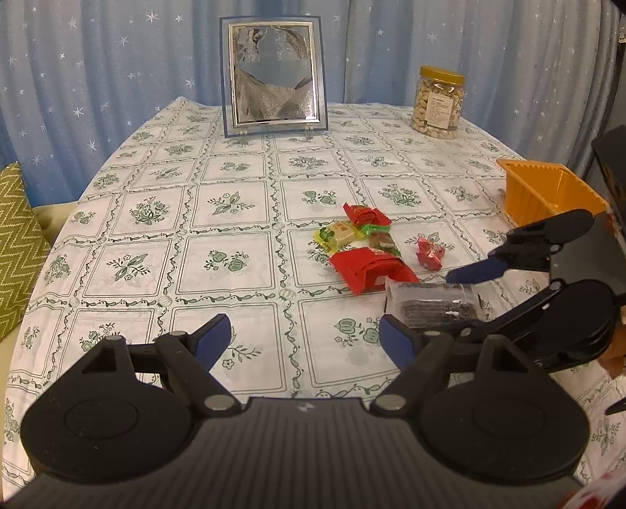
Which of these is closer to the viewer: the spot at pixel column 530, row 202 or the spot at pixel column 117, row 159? The spot at pixel column 530, row 202.
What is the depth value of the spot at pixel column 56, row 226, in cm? Approx. 60.1 cm.
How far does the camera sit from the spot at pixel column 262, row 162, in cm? Approx. 38.7 cm.
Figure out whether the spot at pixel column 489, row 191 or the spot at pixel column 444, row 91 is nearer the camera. The spot at pixel column 489, row 191.
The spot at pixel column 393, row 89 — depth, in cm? Approx. 71.4 cm.
